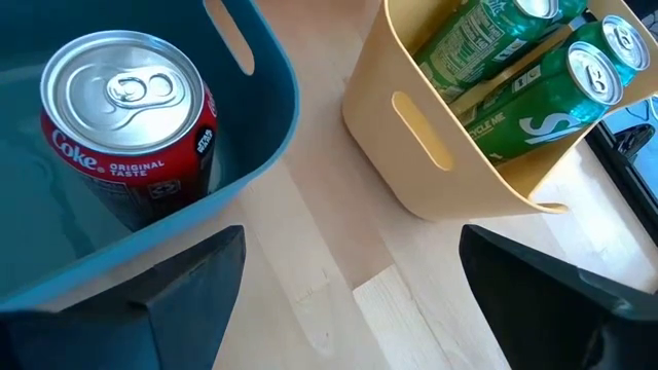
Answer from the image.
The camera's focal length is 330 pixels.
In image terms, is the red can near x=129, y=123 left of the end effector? yep
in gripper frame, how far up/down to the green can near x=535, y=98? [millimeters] up by 29 mm
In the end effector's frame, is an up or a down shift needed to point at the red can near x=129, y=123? up
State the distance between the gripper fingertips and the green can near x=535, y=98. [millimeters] 228 mm
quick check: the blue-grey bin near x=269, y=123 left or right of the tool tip left
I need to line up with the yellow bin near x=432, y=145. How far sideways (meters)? right by 0.061 m
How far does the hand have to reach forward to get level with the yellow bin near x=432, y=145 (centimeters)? 13.0 cm
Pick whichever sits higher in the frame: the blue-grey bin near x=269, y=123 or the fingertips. the blue-grey bin near x=269, y=123
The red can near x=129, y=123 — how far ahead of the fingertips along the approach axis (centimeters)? 3.1 cm
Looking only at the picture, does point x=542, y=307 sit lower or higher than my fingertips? lower
